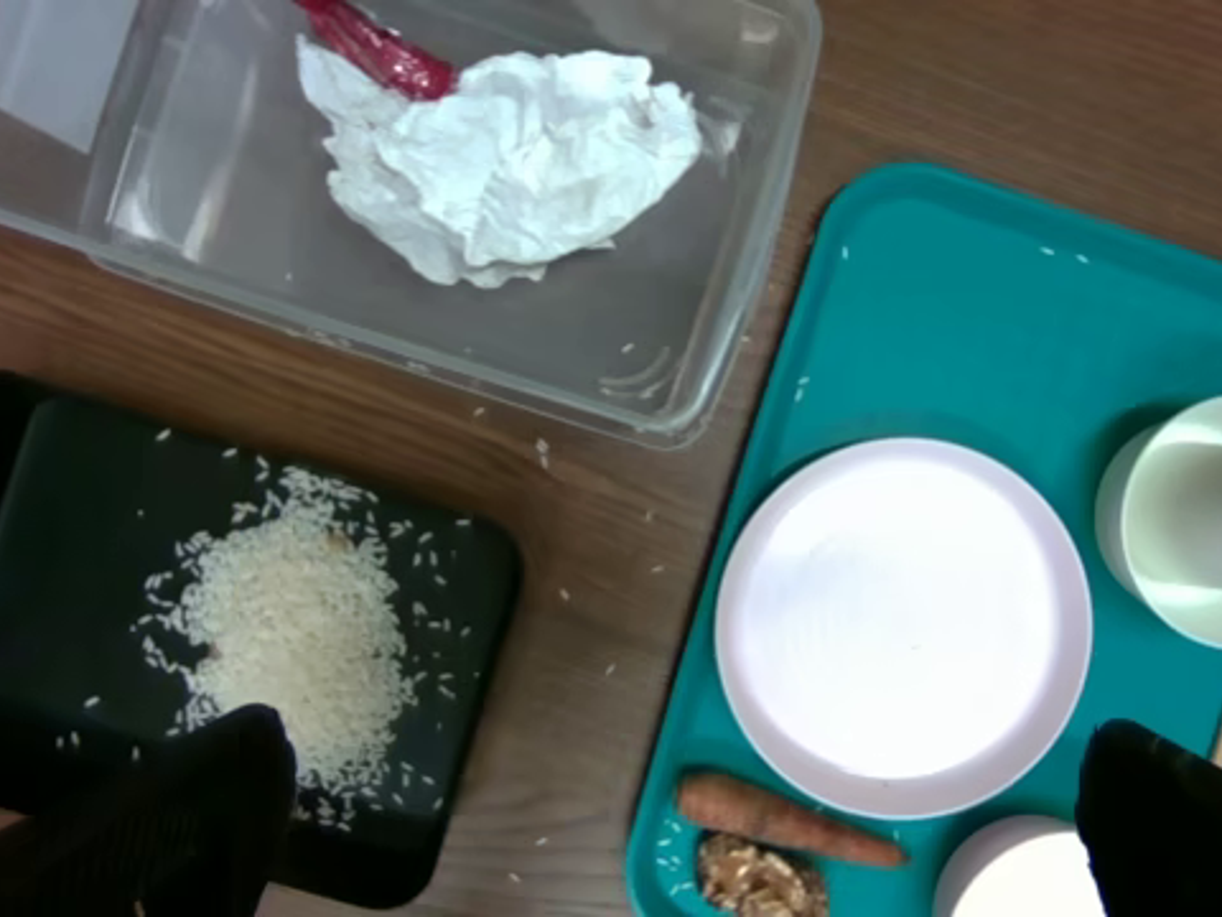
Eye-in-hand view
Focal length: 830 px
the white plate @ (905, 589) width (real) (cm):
18.7
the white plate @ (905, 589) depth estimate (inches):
16.5
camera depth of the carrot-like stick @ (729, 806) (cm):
39.4
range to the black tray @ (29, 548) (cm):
40.1
